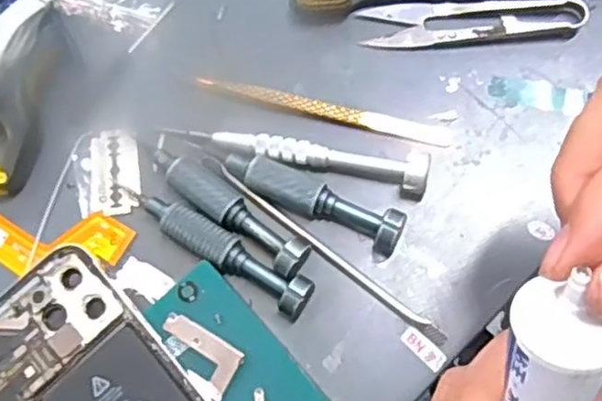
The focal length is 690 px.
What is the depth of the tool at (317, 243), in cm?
30.2
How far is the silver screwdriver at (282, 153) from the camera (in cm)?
30.8
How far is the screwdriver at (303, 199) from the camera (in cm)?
30.2
